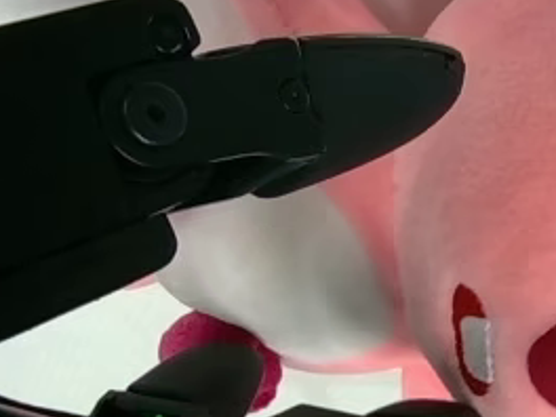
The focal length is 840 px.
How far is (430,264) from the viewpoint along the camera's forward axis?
0.160 metres

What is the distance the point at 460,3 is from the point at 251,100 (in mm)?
89

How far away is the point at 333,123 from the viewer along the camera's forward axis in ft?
0.336

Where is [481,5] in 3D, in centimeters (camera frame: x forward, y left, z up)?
(16.2, -3.9, 3.9)

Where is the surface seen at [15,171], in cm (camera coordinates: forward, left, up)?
(7.9, 2.4, 0.3)

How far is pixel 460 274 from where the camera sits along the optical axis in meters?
0.153

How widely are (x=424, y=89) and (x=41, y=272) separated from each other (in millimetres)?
57

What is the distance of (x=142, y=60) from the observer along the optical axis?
89 mm

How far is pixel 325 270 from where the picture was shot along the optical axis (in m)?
0.178

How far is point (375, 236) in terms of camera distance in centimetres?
17.6

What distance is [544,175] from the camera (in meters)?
0.141

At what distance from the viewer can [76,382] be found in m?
0.389

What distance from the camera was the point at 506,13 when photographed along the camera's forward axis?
15.6 centimetres

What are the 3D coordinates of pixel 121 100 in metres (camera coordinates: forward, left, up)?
(0.085, 0.015, 0.011)
